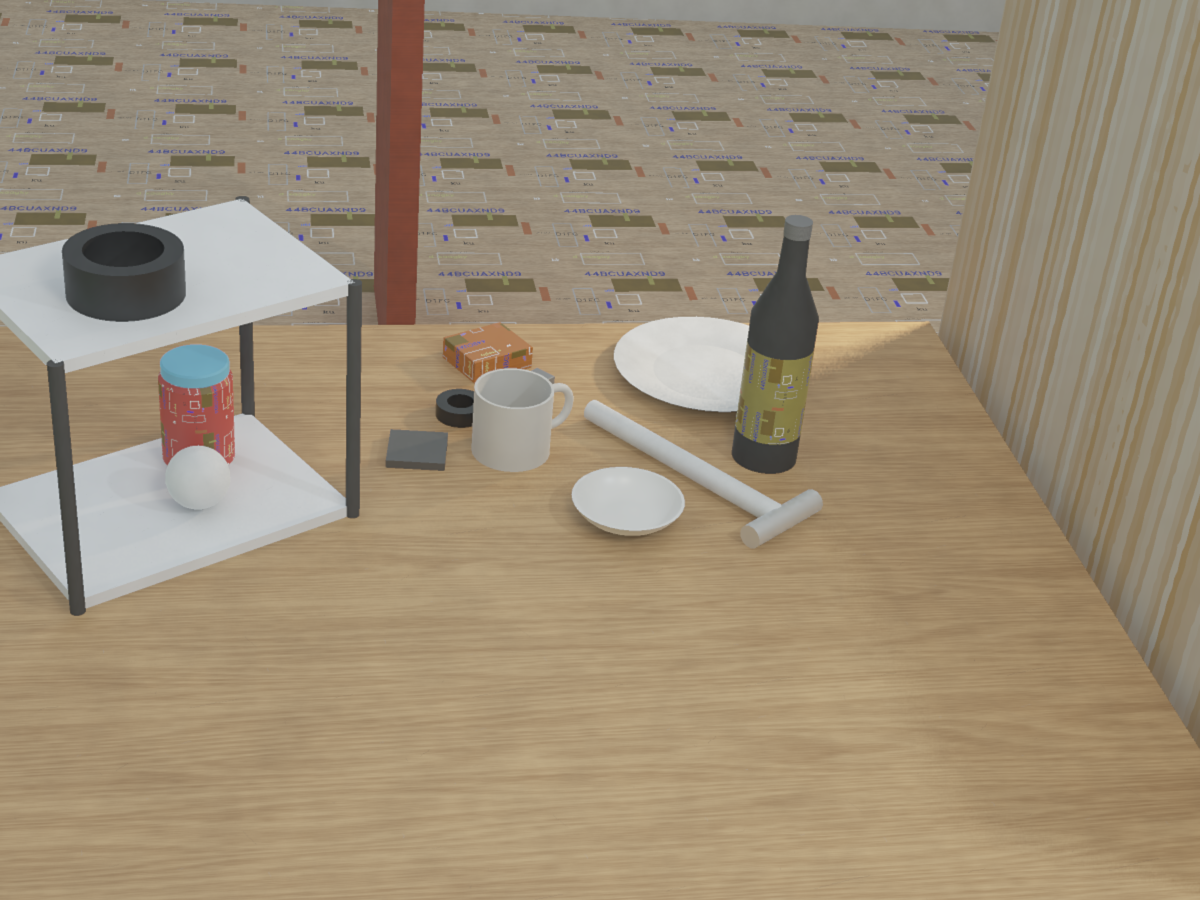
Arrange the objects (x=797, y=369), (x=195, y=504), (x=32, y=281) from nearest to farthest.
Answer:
(x=32, y=281) → (x=195, y=504) → (x=797, y=369)

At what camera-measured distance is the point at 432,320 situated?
379.4cm

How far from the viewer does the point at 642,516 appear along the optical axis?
6.582ft

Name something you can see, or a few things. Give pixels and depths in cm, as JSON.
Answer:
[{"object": "ball", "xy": [197, 477], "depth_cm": 189.4}, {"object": "mug", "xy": [515, 418], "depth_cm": 203.1}]

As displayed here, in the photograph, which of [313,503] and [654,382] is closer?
[313,503]

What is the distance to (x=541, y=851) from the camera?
157.1cm

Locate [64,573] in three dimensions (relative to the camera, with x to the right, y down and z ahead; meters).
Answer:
(-0.531, 0.123, 1.825)

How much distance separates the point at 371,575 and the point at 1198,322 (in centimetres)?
85.9

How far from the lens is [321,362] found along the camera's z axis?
88.22 inches

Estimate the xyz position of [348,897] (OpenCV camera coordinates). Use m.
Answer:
(-0.206, 0.367, 1.510)

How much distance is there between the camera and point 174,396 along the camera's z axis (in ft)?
6.341

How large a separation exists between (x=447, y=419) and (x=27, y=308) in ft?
1.815

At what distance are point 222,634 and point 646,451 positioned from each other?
1.836 feet

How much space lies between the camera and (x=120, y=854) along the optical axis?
1.530 meters

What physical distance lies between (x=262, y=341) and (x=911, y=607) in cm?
87.6

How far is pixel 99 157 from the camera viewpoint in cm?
434.1

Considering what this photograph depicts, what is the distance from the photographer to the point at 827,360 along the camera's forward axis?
7.695 feet

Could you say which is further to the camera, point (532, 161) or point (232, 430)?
point (532, 161)
